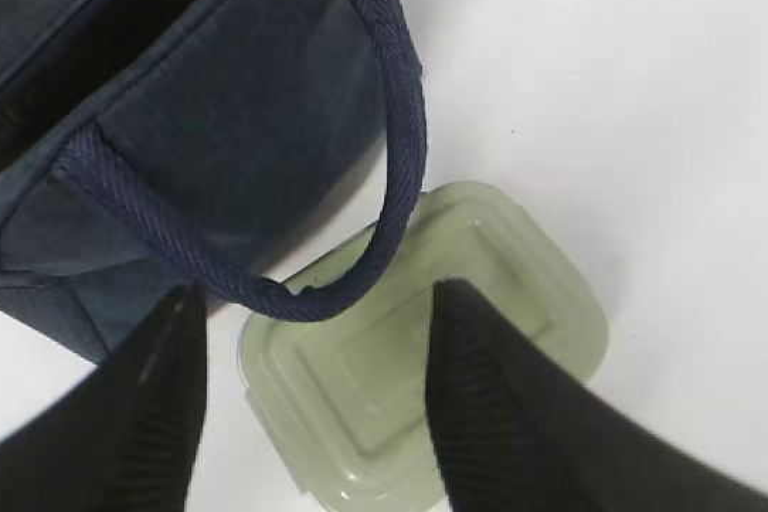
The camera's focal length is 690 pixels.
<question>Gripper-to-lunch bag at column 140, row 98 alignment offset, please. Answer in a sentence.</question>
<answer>Correction is 54 millimetres left and 5 millimetres up.</answer>
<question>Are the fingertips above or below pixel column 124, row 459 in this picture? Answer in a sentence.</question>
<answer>In the picture, the fingertips are above pixel column 124, row 459.</answer>
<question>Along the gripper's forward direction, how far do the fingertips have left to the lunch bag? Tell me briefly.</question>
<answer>Estimated 116 millimetres.</answer>
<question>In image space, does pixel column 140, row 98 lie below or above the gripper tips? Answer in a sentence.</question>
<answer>Pixel column 140, row 98 appears above the gripper tips in the image.</answer>
